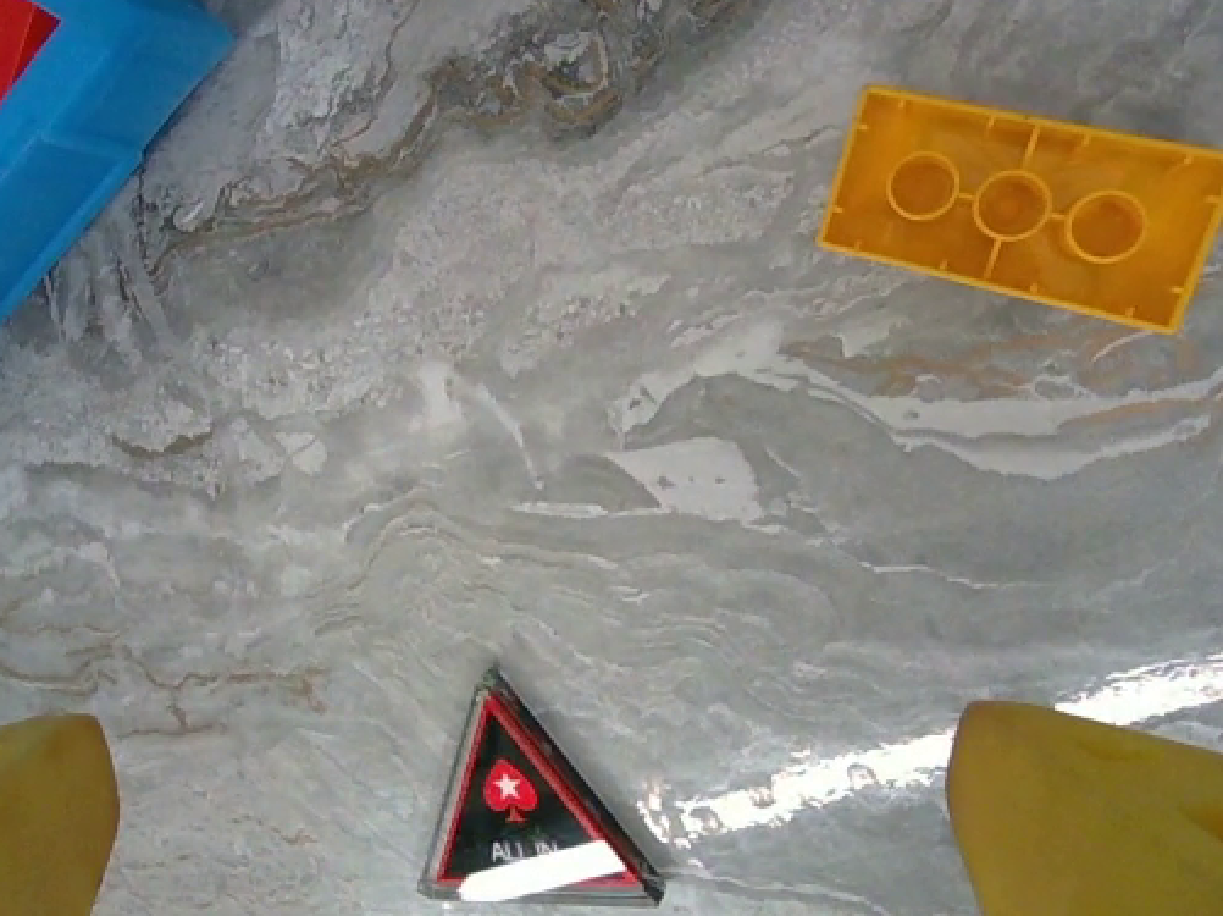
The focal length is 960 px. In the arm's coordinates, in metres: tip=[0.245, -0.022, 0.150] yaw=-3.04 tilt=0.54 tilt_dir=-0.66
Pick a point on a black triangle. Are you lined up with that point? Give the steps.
Black triangle: at (533, 814)
Spot straight below the gripper: (767, 501)
Error right in the picture ≈ -0.059 m
Error up in the picture ≈ -0.085 m
Picture right, in the arm's axes = (cos(yaw), sin(yaw)) = (cos(-3.04), sin(-3.04)) = (-0.995, -0.101)
Picture up, in the arm's axes = (-sin(yaw), cos(yaw)) = (0.101, -0.995)
Move = error right × picture right + error up × picture up = -0.059 × (-0.995, -0.101) + (-0.085) × (0.101, -0.995) = (0.050, 0.091) m
Target = tip + move = (0.245, -0.022) + (0.050, 0.091) = (0.295, 0.069) m
Distance to move = √(0.050² + 0.091²) = 0.104 m
Lined up (within 0.02 m)? 0.104 ≥ 0.02, so no
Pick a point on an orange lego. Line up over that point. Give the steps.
Orange lego: at (1028, 206)
Spot straight below the gripper: (767, 501)
Error right in the picture ≈ 0.052 m
Error up in the picture ≈ 0.062 m
Picture right, in the arm's axes = (cos(yaw), sin(yaw)) = (cos(-3.04), sin(-3.04)) = (-0.995, -0.101)
Picture up, in the arm's axes = (-sin(yaw), cos(yaw)) = (0.101, -0.995)
Move = error right × picture right + error up × picture up = 0.052 × (-0.995, -0.101) + 0.062 × (0.101, -0.995) = (-0.045, -0.067) m
Target = tip + move = (0.245, -0.022) + (-0.045, -0.067) = (0.200, -0.089) m
Distance to move = √((-0.045)² + (-0.067)²) = 0.081 m
Lined up before moving (within 0.02 m)? 0.081 ≥ 0.02, so no
